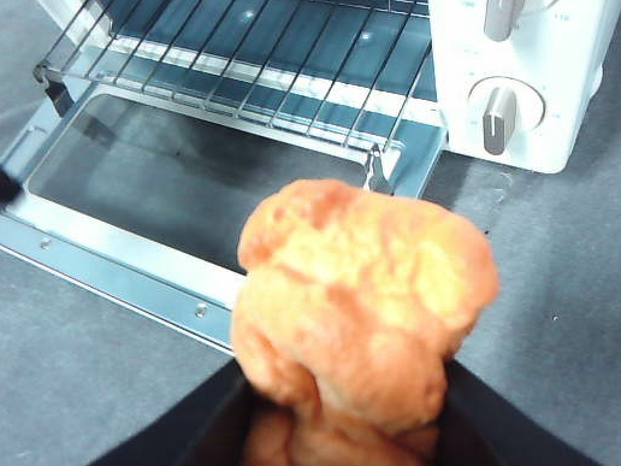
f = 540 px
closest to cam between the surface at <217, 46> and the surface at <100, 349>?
the surface at <100, 349>

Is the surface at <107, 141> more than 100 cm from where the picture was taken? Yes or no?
no

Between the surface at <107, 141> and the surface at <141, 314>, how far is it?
15.8 cm

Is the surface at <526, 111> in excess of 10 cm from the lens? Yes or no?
yes

